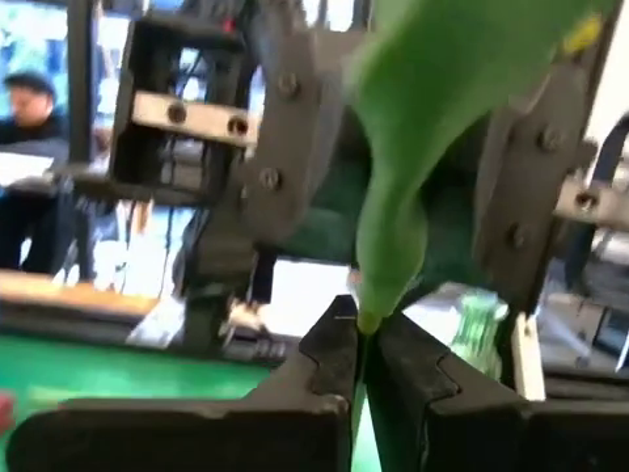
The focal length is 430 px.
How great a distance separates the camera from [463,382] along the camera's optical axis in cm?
6.1

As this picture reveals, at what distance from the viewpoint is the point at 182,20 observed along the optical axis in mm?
125

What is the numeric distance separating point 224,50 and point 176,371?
0.442m

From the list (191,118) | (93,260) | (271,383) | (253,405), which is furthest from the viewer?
(93,260)

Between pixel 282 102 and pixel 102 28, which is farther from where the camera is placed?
pixel 102 28

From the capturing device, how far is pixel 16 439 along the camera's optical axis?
0.119 feet

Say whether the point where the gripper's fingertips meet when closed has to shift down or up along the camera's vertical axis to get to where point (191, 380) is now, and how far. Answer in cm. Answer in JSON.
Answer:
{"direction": "down", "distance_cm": 14.3}

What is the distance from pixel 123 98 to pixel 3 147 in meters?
2.561

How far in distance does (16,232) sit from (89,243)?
0.347 meters

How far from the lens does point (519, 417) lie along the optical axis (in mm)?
37

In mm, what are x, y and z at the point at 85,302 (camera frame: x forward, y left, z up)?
(607, 325, -94)

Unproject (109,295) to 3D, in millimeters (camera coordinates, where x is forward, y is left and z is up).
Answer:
(637, 306, -89)

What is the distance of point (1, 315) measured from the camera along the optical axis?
1.789 ft

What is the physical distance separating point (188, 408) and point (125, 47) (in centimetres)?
12.1

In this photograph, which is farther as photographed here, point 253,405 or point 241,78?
point 241,78

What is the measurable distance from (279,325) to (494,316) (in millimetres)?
280

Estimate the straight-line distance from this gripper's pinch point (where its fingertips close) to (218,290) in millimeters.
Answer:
398

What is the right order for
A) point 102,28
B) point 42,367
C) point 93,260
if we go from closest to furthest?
point 42,367 → point 102,28 → point 93,260

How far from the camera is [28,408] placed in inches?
15.95

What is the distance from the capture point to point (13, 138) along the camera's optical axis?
2.288 metres

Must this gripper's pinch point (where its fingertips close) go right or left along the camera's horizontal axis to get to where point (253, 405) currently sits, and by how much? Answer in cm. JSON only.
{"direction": "left", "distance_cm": 1.7}

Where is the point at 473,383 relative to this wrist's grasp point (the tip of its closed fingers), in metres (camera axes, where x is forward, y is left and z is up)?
(-0.049, -0.011, -0.001)

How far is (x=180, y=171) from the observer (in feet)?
0.448

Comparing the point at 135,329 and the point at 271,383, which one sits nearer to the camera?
the point at 271,383

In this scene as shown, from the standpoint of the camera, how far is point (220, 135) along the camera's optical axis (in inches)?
4.92

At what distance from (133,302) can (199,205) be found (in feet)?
1.795

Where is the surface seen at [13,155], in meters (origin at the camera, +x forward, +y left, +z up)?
(2.021, 1.421, 0.381)
